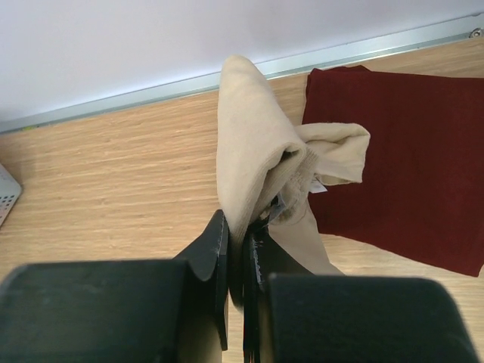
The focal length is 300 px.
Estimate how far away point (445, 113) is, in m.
0.331
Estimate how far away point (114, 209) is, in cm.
52.5
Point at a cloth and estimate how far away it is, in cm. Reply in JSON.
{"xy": [417, 206], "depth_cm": 33.7}
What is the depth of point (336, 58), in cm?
43.8
